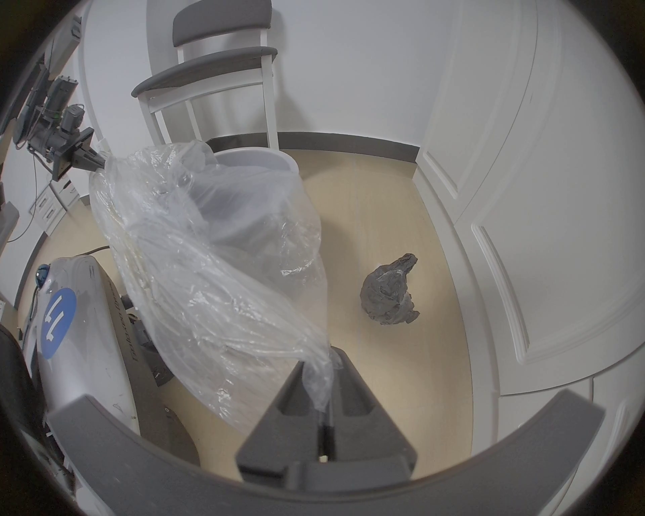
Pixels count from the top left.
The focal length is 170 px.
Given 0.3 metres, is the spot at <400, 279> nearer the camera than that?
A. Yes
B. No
A. Yes
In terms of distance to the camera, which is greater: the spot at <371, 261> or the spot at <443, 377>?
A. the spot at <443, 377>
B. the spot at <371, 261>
B. the spot at <371, 261>
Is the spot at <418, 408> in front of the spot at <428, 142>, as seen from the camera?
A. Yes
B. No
A. Yes
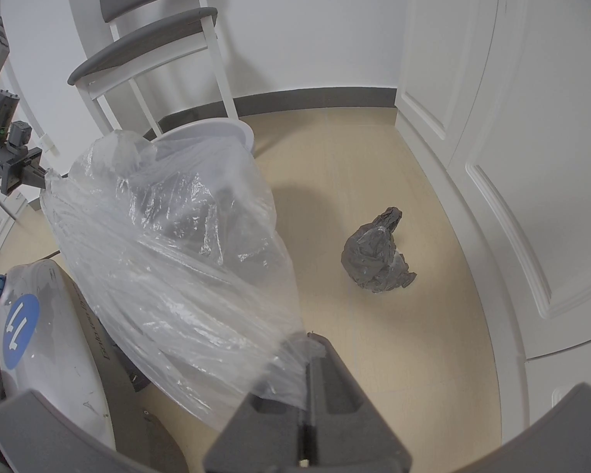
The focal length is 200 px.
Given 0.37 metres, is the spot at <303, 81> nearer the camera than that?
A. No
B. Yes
A. No
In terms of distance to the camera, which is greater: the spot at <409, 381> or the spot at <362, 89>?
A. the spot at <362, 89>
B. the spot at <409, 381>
A. the spot at <362, 89>
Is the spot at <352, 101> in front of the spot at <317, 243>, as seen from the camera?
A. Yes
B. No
B. No
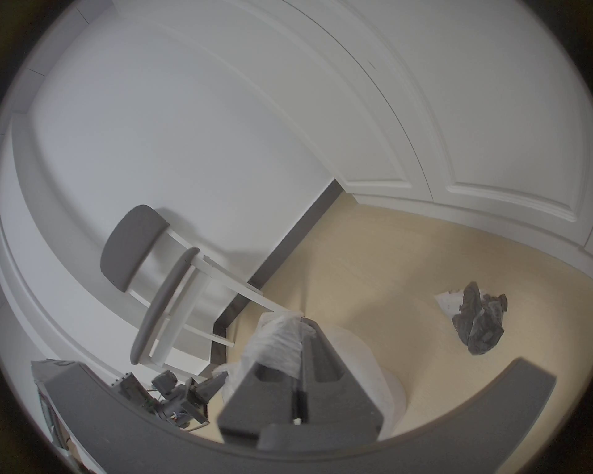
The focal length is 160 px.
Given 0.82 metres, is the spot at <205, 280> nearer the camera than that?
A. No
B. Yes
B. Yes
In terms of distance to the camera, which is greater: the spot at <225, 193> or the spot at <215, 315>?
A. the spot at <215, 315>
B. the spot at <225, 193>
A. the spot at <215, 315>
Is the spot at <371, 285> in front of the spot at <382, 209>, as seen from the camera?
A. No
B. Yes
B. Yes
